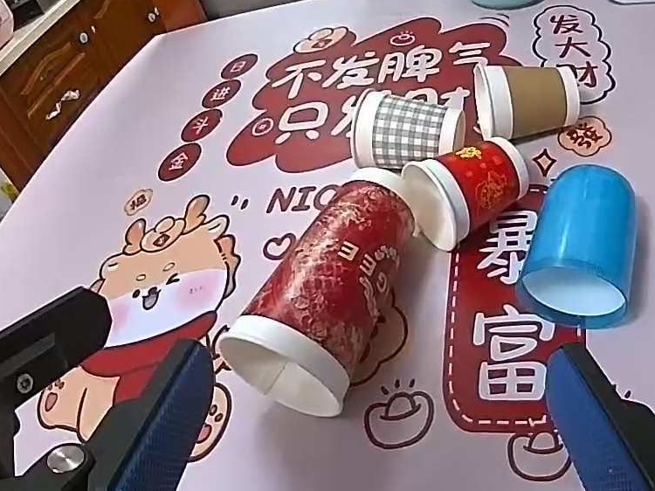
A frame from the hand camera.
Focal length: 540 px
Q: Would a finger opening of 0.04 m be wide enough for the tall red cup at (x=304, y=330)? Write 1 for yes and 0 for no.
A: 0
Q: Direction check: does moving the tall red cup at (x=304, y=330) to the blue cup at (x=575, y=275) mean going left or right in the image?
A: right
